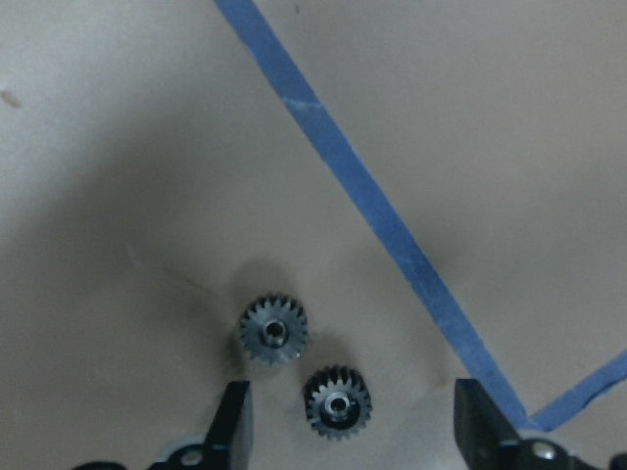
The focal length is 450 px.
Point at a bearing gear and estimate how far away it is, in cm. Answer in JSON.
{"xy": [338, 406], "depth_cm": 15.0}
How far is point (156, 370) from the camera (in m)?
0.15
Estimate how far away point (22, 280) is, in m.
0.14
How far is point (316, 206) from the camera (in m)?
0.15
